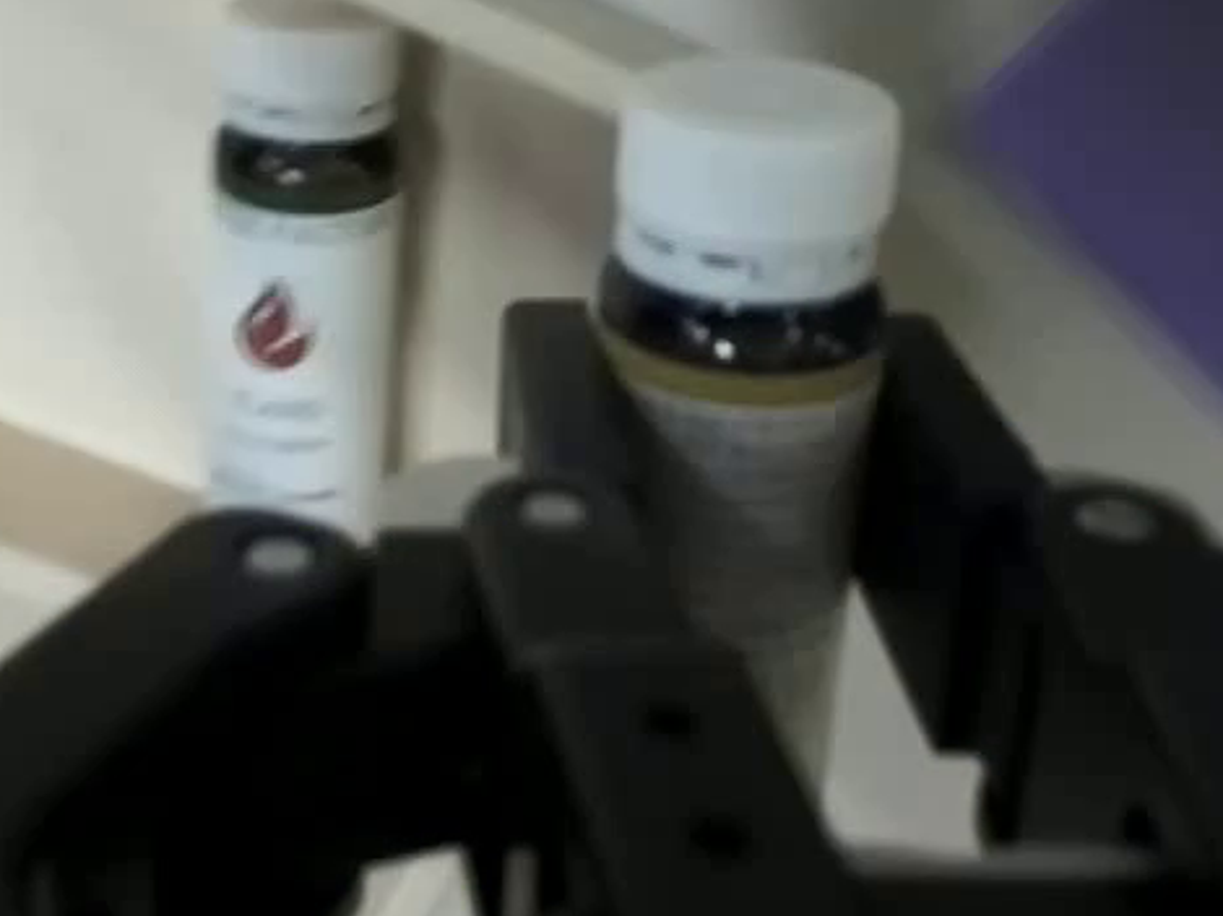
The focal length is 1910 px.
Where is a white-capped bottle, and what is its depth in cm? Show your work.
Pixel: (742, 308)
Opposite edges: (634, 401), (868, 422)
Size in pixels = √((868 - 634)² + (422 - 401)²) = 235 px
Physical size ≈ 1.9 cm
Distance from the camera = focal length × physical size / size in pixels = 1910 × 1.9 / 235 = 15.4 cm
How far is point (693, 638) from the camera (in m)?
0.11
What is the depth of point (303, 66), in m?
0.22
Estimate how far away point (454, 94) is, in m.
0.24
